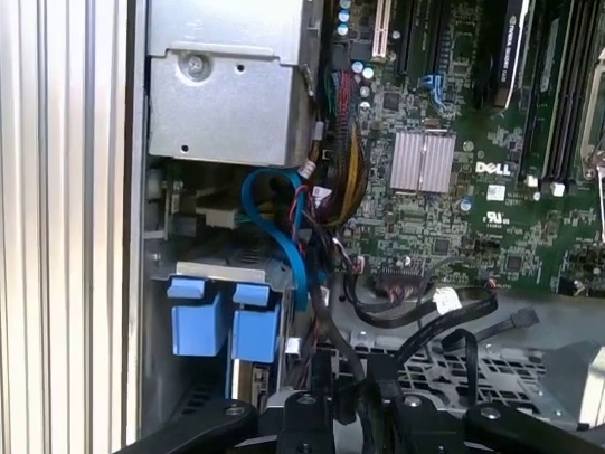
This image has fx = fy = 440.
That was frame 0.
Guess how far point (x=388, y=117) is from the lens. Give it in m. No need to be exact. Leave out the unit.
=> 0.33
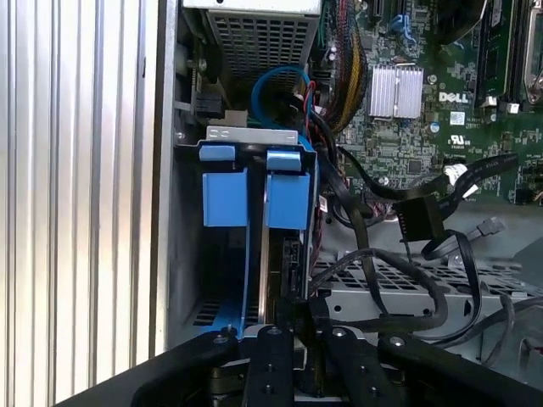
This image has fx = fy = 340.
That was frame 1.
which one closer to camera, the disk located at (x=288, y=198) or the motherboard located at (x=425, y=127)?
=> disk
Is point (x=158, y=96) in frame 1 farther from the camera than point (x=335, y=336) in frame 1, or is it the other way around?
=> point (x=158, y=96) in frame 1
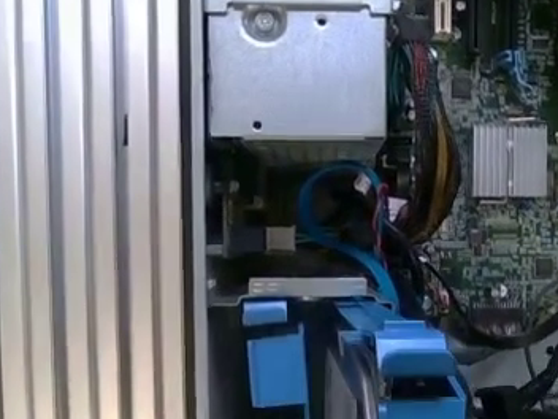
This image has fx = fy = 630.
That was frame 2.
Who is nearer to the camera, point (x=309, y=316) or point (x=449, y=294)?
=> point (x=309, y=316)
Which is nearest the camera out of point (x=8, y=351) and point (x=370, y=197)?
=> point (x=370, y=197)
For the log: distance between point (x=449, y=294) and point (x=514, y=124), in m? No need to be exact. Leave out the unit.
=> 0.11
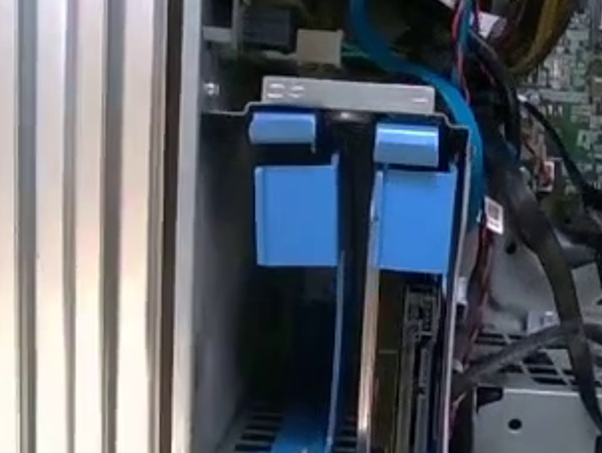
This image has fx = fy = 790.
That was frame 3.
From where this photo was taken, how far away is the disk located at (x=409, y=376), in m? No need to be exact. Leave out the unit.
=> 0.21
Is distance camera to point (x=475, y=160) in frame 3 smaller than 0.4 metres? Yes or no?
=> yes
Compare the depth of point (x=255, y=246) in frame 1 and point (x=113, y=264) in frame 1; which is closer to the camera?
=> point (x=255, y=246) in frame 1
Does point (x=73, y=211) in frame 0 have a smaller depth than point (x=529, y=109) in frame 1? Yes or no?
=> no
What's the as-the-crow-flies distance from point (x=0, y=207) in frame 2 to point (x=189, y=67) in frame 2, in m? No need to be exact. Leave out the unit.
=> 0.23
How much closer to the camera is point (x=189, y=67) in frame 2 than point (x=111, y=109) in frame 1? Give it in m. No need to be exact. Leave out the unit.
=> 0.09
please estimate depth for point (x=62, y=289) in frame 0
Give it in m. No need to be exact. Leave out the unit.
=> 0.39
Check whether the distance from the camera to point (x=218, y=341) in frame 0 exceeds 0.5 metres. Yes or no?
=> no
